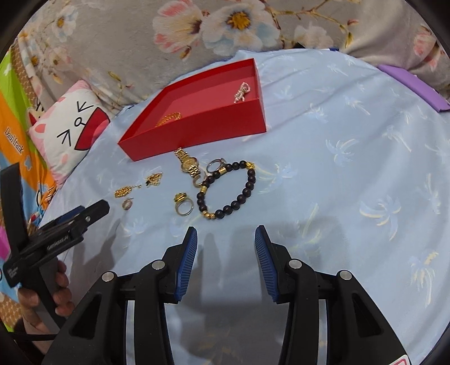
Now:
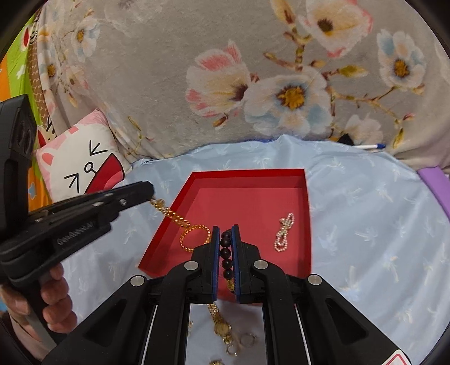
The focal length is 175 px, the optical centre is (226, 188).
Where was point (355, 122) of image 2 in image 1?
[301, 31]
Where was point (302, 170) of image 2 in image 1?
[252, 60]
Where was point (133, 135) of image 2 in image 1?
[114, 88]
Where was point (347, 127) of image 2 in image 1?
[295, 37]
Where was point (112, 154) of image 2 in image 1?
[97, 107]
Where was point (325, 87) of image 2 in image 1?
[264, 8]
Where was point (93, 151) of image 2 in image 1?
[80, 108]
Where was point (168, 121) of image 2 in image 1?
[142, 65]
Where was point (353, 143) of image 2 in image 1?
[304, 48]
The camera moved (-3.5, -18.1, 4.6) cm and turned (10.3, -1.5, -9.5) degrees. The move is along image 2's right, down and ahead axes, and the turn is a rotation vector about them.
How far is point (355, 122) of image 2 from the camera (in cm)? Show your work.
In image 1: (301, 31)
Lens distortion: too large to triangulate
Depth by eye ≈ 33.0 cm
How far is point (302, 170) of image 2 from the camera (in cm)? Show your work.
In image 1: (252, 60)
Lens distortion: too large to triangulate
Depth by eye ≈ 30.7 cm
